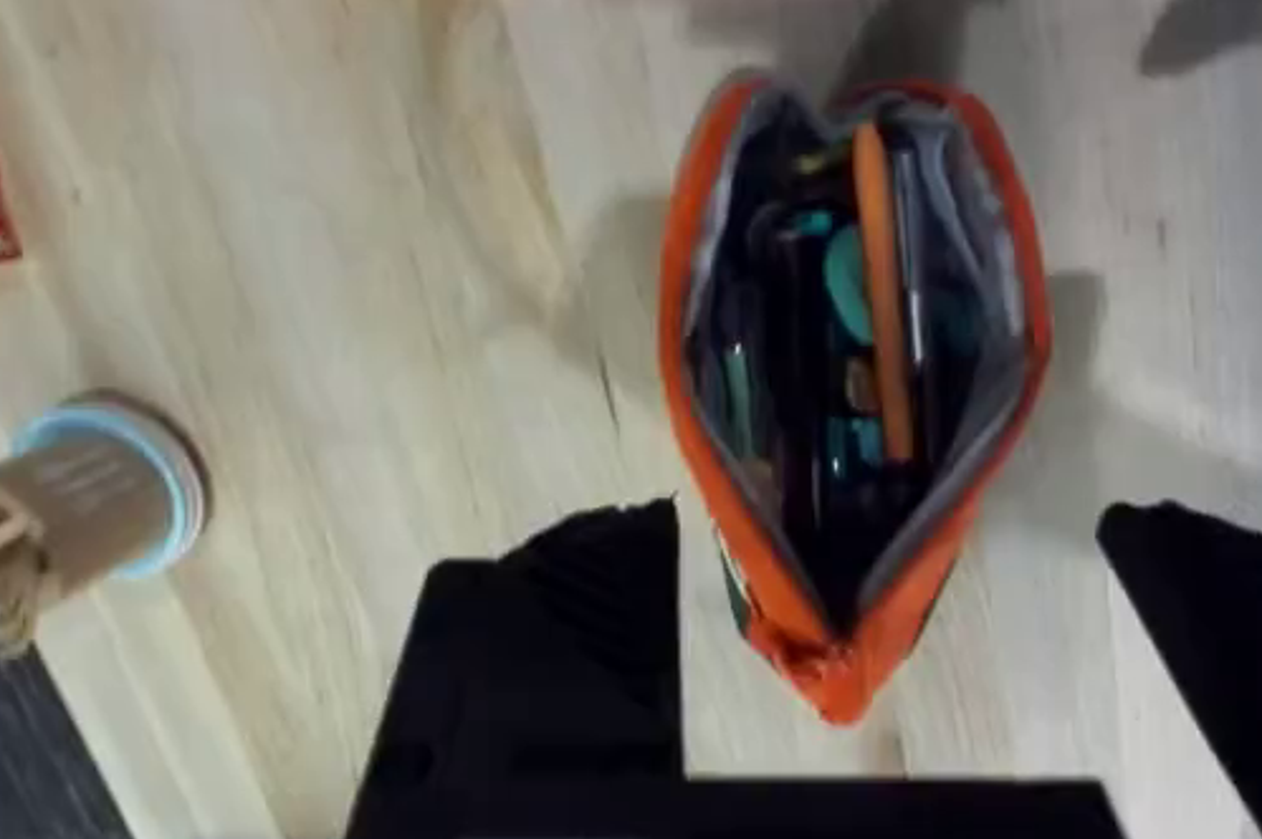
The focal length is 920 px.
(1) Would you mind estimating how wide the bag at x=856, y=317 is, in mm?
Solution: 101 millimetres.
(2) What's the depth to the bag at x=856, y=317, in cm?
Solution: 30.4 centimetres.
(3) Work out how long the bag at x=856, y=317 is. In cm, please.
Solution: 21.1 centimetres.
